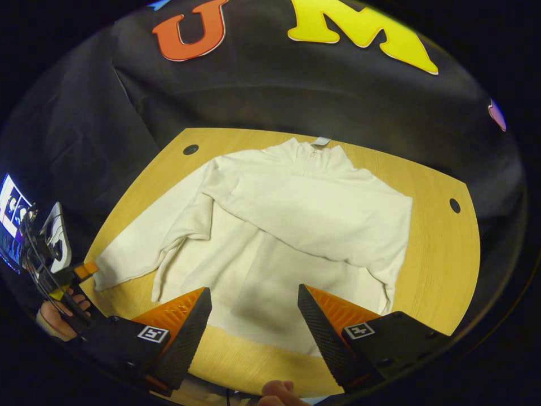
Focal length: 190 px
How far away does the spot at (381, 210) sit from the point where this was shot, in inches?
Somewhere near 13.1 inches.
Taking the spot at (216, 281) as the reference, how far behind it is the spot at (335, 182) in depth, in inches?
The gap is 5.1 inches.
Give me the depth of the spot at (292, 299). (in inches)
9.9 inches.
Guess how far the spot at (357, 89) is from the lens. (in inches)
Maybe 12.8 inches.
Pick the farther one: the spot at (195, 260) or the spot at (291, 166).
That's the spot at (291, 166).
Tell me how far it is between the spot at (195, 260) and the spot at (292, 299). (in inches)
Straight line: 7.6 inches.
